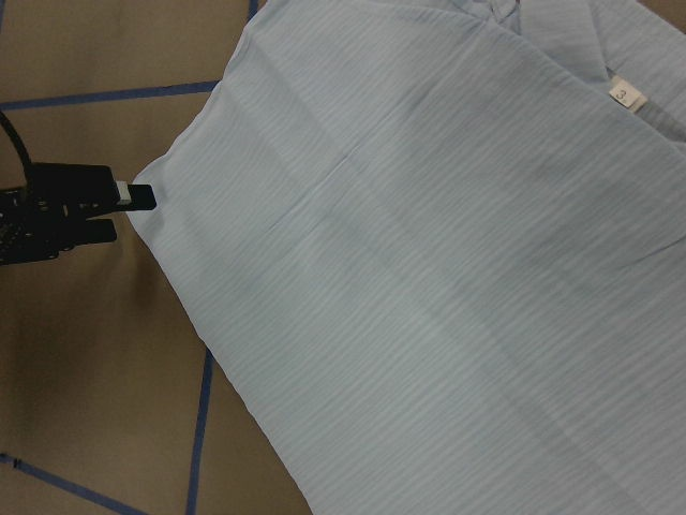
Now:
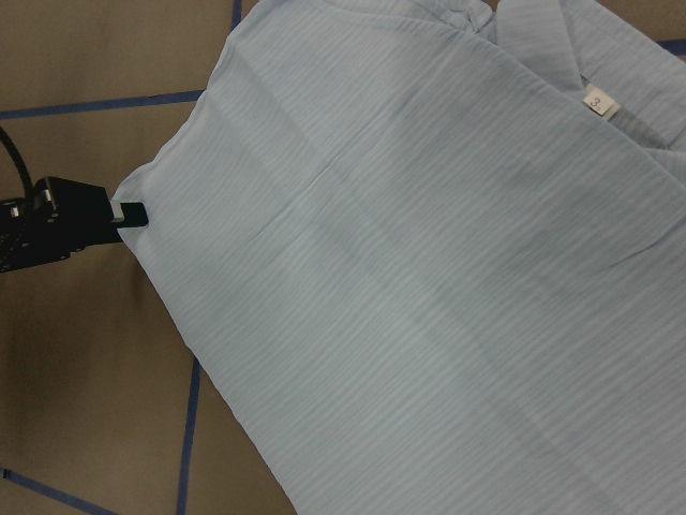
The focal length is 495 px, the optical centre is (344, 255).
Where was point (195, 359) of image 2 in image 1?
[208, 352]
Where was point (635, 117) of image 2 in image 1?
[662, 110]
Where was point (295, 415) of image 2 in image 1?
[309, 409]
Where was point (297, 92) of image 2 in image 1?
[314, 83]
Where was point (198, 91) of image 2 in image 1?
[214, 81]
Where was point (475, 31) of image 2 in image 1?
[498, 21]
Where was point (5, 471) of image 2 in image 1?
[16, 461]
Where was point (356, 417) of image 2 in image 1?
[371, 412]
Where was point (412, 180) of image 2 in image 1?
[431, 173]
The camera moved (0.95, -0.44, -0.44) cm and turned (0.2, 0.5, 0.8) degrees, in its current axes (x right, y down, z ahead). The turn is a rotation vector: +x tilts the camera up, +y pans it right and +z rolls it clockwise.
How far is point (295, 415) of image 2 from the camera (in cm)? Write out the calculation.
In image 1: (309, 409)
Lens distortion: small
Corrected for the turn = (309, 409) rotated by (-0.2, -0.5, -0.8) degrees = (307, 412)
Parallax in x = 307 - 295 = 12 px
Pixels from centre = 307 - 344 = -37 px
Depth = (focal length * move right - pixels from centre * move ahead) / parallax = (495 * 0.95 - (-37) * (-0.44)) / 12 = (470.25 - 16.28) / 12 = 453.97 / 12 = 37.8 cm
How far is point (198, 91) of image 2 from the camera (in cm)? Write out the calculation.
In image 1: (214, 81)
Lens distortion: small
Corrected for the turn = (214, 81) rotated by (-0.2, -0.5, -0.8) degrees = (207, 84)
Parallax in x = 207 - 198 = 9 px, too small to triangulate
Depth: about 45.6 cm
